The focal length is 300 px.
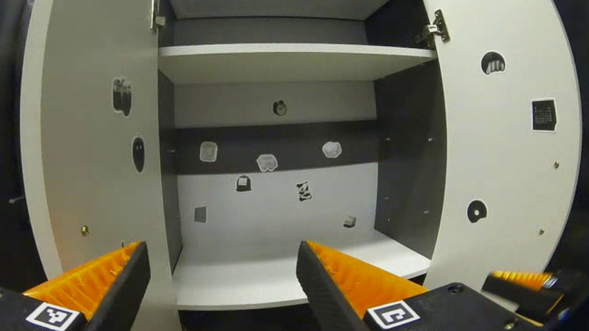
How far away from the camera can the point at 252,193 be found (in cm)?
67.6

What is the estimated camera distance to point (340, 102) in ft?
2.296

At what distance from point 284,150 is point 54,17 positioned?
595mm

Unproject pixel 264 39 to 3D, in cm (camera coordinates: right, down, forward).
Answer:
(-6.2, -34.2, 63.5)

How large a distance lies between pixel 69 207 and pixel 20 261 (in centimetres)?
70.0

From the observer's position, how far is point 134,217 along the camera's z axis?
24.5 centimetres

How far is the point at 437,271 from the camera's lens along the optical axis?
48.1 centimetres

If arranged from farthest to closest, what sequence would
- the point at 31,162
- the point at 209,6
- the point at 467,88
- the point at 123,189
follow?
1. the point at 209,6
2. the point at 467,88
3. the point at 123,189
4. the point at 31,162

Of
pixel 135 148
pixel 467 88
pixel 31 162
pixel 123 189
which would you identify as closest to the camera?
pixel 31 162

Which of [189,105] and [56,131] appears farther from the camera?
[189,105]

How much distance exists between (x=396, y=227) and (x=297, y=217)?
0.246 metres

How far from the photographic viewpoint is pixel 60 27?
10.6 cm

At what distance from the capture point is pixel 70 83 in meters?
0.128

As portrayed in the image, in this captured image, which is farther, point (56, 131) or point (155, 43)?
point (155, 43)

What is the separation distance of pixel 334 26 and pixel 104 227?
721mm

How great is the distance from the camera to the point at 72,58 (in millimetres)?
125

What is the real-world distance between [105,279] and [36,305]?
0.043 metres

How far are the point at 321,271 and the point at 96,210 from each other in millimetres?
153

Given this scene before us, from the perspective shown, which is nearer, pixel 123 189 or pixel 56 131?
pixel 56 131

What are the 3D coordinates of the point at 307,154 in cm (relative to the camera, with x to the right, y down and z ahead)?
(3.2, -2.9, 69.6)

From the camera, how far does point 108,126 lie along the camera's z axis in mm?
191

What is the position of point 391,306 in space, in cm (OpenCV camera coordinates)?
(3.6, 5.6, 8.6)

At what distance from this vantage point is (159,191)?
1.142 ft
